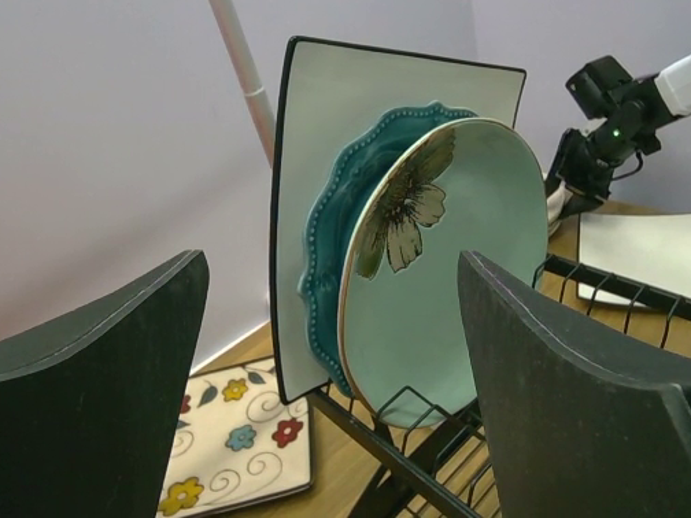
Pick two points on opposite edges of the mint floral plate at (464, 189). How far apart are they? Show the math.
Physical size: about 18.9 cm
Edges: (366, 405), (508, 128)
Size in the image = sqrt((508 - 366)^2 + (405 - 128)^2) = 311 px
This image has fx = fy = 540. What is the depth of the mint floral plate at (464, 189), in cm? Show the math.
Depth = focal length * physical size / size in the image = 540 * 18.9 / 311 = 32.8 cm
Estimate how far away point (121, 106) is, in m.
0.636
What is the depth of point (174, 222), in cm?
71.1
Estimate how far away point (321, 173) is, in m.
0.310
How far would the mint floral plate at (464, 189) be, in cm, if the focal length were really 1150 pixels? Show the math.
Depth = focal length * physical size / size in the image = 1150 * 18.9 / 311 = 69.9 cm
